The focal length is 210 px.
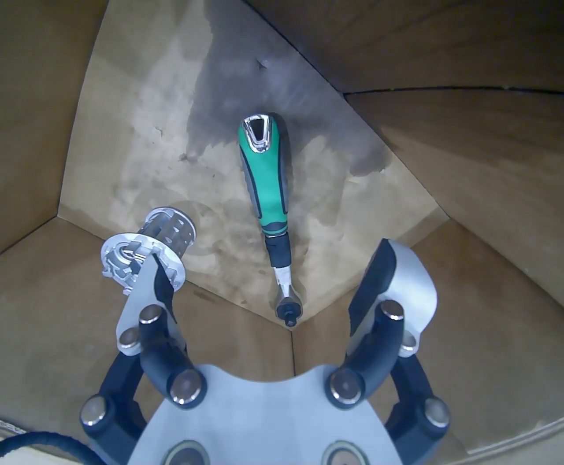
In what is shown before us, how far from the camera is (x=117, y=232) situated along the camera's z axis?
0.19 m

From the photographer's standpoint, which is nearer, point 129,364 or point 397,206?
point 129,364

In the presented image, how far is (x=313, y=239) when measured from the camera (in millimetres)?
199

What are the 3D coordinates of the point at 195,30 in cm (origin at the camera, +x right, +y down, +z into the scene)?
(-4.6, -11.5, 11.7)

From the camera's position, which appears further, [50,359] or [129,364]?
[50,359]

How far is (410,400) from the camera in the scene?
6.5 centimetres

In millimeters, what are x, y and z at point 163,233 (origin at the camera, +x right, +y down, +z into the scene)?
(-81, 4, 154)

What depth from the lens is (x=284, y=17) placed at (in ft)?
0.31

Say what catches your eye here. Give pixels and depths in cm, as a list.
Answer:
- cardboard box (441, 154): 9.5 cm
- green-handled ratchet (264, 175): 14.1 cm

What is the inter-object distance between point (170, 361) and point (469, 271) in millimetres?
200

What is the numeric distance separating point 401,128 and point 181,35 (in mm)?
137

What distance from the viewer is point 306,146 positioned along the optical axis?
154mm

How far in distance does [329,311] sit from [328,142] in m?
0.19

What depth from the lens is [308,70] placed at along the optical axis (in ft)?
0.42

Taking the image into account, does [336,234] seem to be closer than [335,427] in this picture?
No

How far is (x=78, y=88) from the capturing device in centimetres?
12.9

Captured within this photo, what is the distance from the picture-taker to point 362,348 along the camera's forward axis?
0.226 feet

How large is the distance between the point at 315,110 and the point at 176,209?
0.13m
